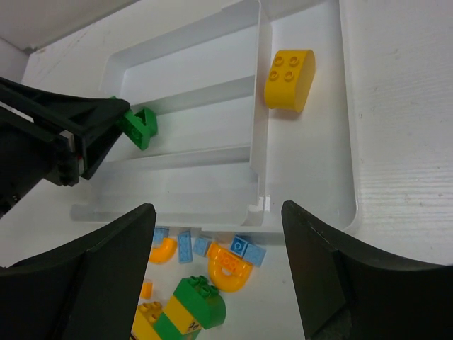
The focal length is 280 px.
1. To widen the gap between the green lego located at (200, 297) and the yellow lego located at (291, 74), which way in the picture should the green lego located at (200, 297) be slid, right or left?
left
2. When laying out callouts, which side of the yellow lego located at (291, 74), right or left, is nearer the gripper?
left
